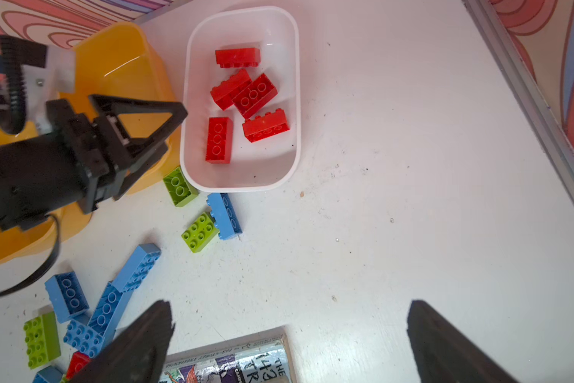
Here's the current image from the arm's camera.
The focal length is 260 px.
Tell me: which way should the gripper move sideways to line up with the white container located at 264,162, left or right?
left
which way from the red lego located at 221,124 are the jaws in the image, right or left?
right
